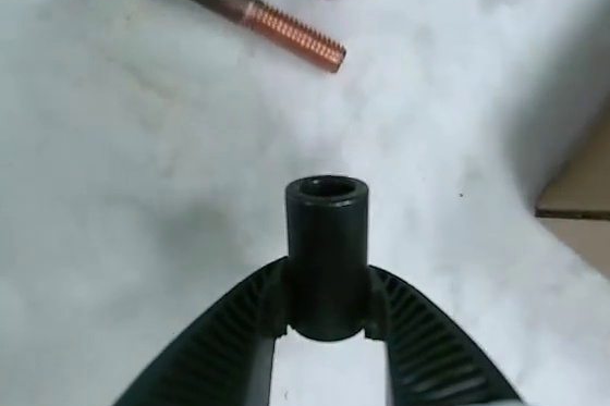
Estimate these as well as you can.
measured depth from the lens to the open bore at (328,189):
12.5 cm.
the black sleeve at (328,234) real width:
2.0 cm.
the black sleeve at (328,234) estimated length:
4.1 cm.
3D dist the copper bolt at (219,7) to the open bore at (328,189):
5.7 cm.
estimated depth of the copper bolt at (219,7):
13.1 cm.
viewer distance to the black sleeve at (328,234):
11.3 cm.
